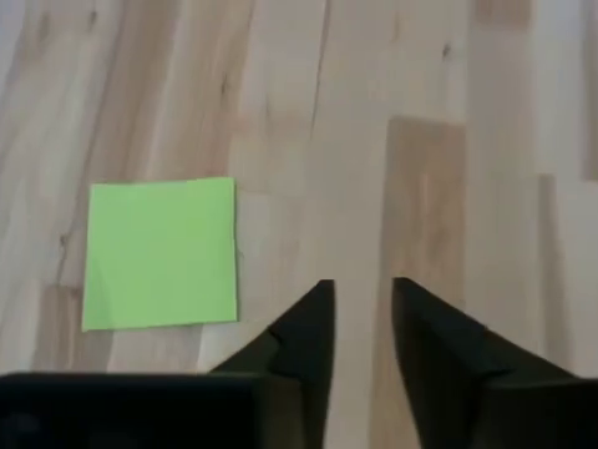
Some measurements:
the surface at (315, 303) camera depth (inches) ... 3.5
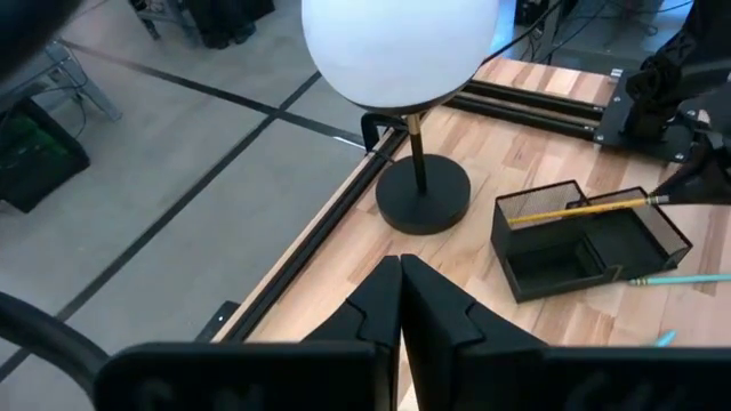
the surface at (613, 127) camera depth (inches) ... 24.0
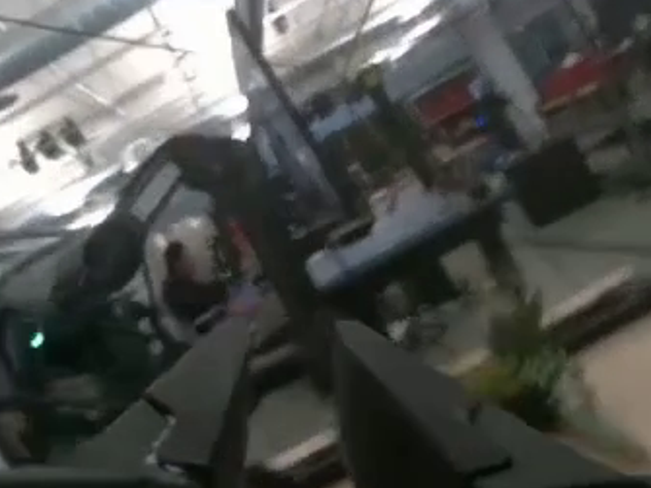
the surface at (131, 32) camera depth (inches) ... 155.5
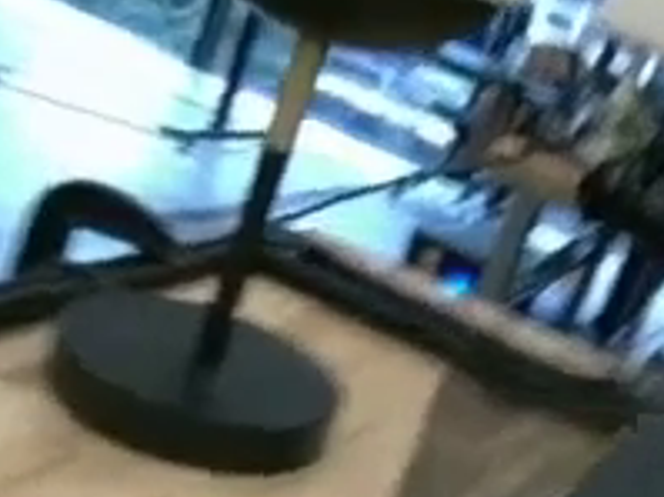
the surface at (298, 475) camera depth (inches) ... 22.3
